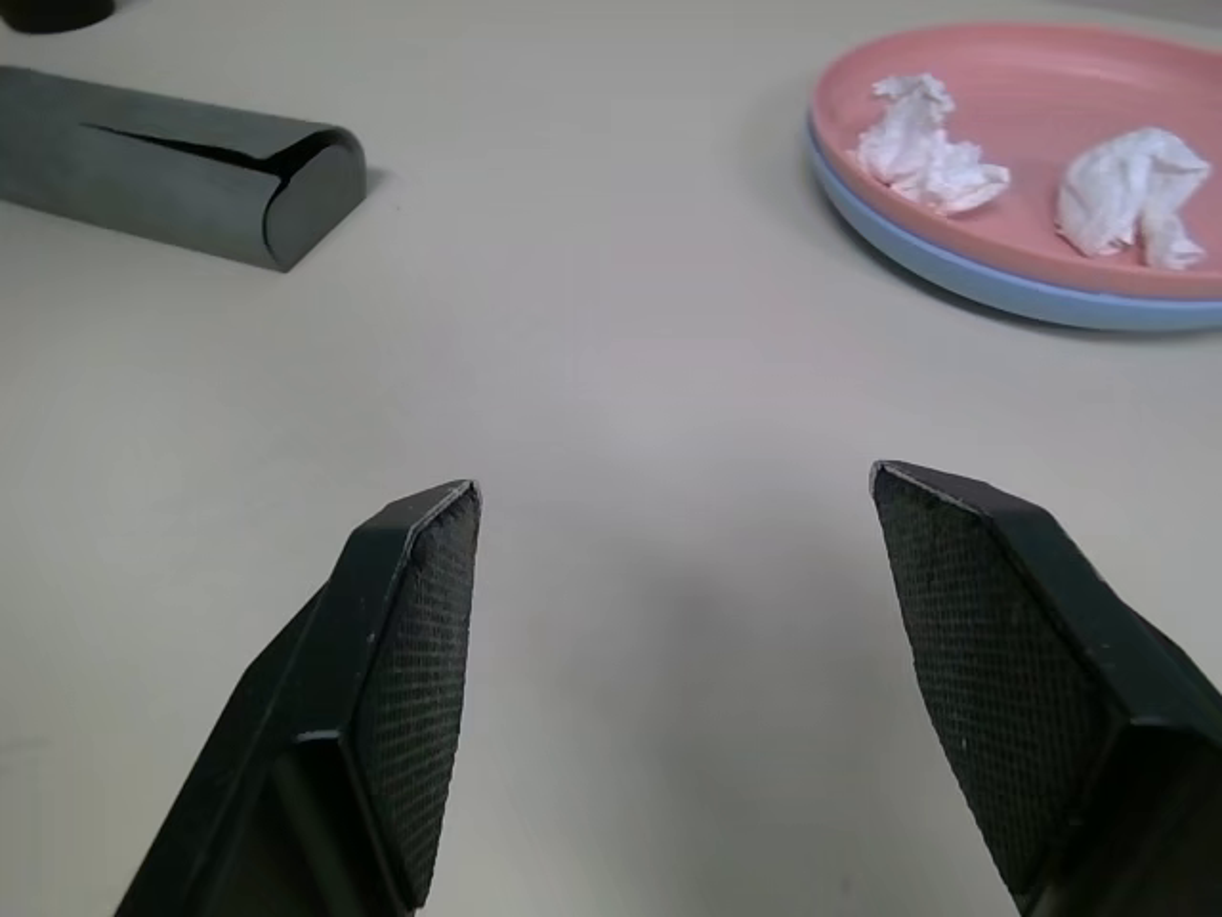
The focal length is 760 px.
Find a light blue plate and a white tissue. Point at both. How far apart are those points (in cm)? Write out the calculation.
Light blue plate: at (995, 287), depth ≈ 23.9 cm
White tissue: at (1121, 195), depth ≈ 24.9 cm
Difference across the image ≈ 5.8 cm
Depth difference = 24.9 − 23.9 = 1.0 cm
Straight-line distance = √(difference across the image² + depth difference²) = √(5.8² + 1.0²) = 5.9 cm
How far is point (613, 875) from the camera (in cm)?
13.7
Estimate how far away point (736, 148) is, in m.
0.33
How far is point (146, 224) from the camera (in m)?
0.29
